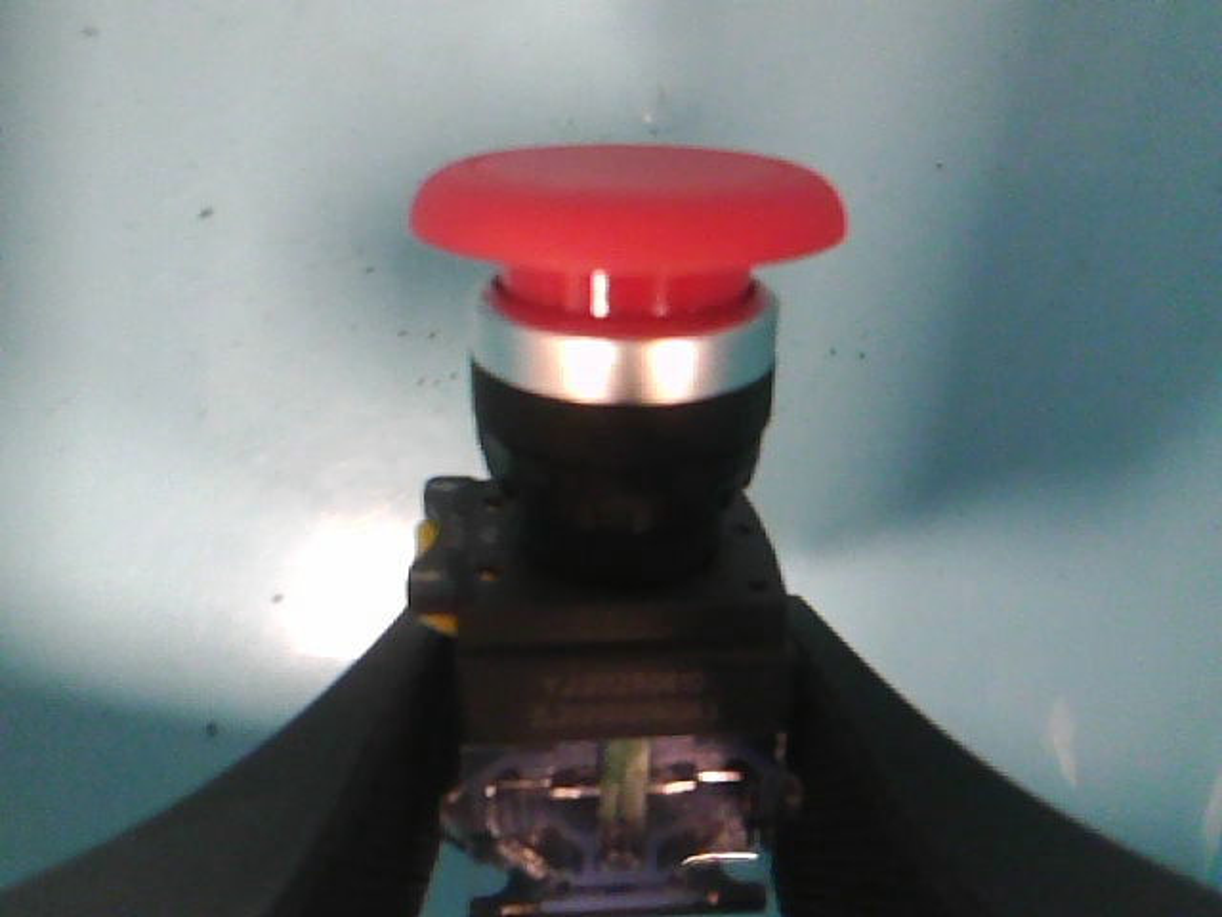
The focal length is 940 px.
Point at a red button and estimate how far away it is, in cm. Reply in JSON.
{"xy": [600, 234], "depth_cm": 7.7}
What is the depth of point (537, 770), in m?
0.096
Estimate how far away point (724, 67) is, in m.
0.140
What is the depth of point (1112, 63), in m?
0.137
